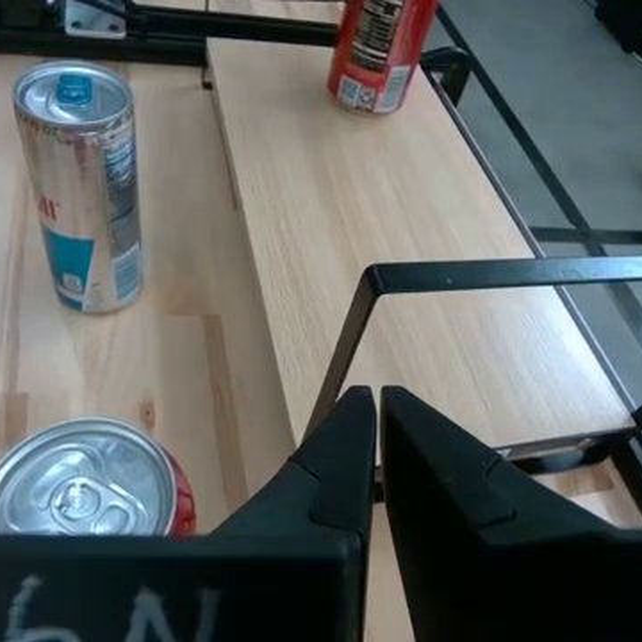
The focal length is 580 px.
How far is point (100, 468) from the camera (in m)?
0.173
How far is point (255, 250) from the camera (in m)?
0.350
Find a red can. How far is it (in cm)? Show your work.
Location: (384, 27)
Opposite edges: (338, 39), (417, 62)
Apparent span = sqrt((417 - 338)^2 + (62 - 39)^2) = 82 px
Real span: about 6.3 cm
Depth = focal length * real span / apparent span = 580 * 6.3 / 82 = 44.6 cm
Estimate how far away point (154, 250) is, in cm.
39.2
